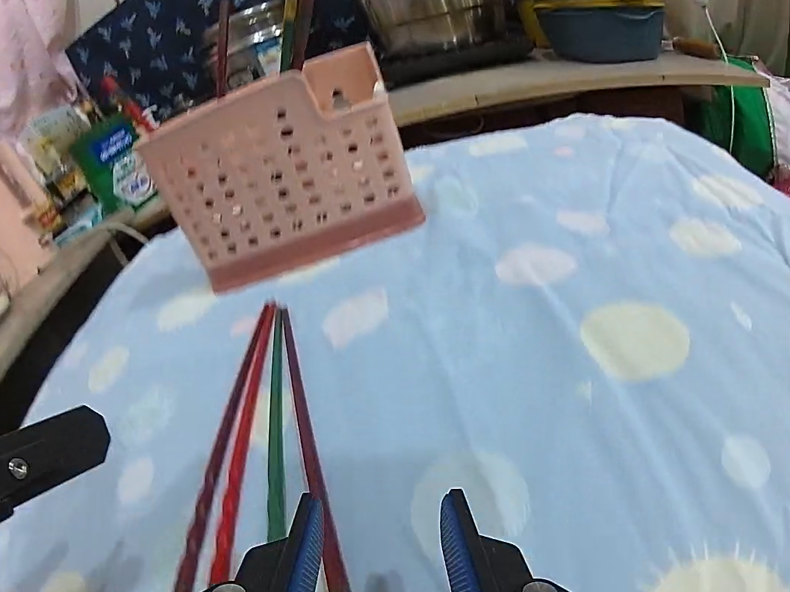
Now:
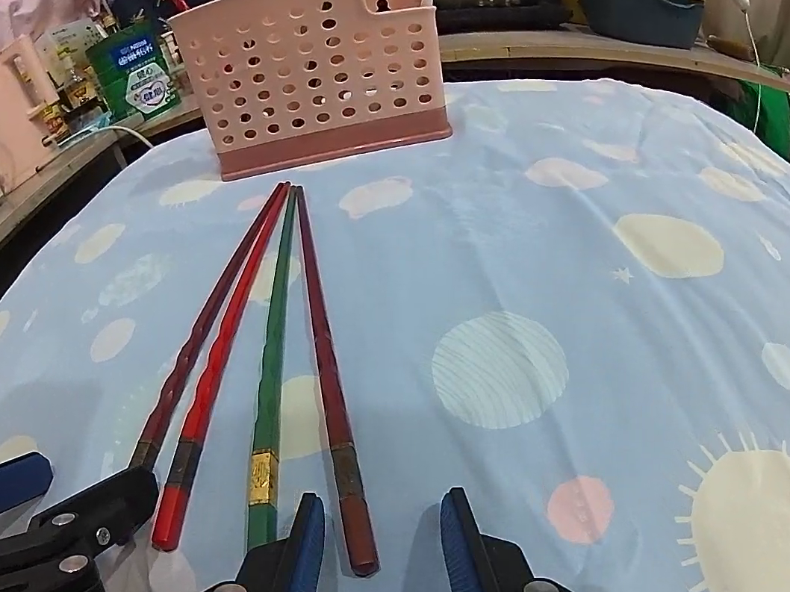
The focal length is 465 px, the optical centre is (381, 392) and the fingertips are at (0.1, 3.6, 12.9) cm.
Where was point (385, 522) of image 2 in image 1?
out of view
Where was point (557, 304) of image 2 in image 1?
[523, 437]
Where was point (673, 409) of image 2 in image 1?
[626, 532]
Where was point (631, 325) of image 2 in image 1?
[591, 449]
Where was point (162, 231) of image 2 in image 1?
[164, 357]
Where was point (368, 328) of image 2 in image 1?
[355, 475]
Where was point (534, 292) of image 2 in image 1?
[505, 425]
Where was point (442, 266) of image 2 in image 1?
[418, 401]
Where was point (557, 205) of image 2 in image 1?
[526, 310]
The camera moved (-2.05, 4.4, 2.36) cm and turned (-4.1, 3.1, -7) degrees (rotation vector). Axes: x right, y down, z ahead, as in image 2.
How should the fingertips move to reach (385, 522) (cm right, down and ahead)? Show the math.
In image 1: out of view, so can't triangulate
Depth ≈ 12.6 cm
Right of the camera = (x - centre x) × depth / focal length = (385 - 381) × 12.6 / 465 = 0.1 cm
Down from the camera = (y - centre y) × depth / focal length = (522 - 392) × 12.6 / 465 = 3.5 cm
From the fingertips = (right, down, depth) - fingertips = (0.1, 3.5, 12.6) - (0.1, 3.6, 12.9) = (0.0, -0.1, -0.3) cm
Between the fingers? yes
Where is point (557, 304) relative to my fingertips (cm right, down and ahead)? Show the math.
In image 1: (523, 437)
Lens distortion: small
Corrected for the turn = (523, 437) rotated by (4.1, -3.1, 7) degrees = (491, 418)
Parallax in y = 418 - 304 = 114 px
Pixels from centre = 418 - 392 = 26 px
Depth = (focal length × move down - pixels from centre × move ahead) / parallax = (465 × 4.4 - 26 × 2.36) / 114 = (2046 - 61.36) / 114 = 1984.64 / 114 = 17.4 cm
Right of the camera ≈ 7.1 cm
Down from the camera ≈ -3.5 cm
From the fingertips = (right, down, depth) - fingertips = (7.1, -3.5, 17.4) - (0.1, 3.6, 12.9) = (7.0, -7.1, 4.5) cm
Between the fingers? no
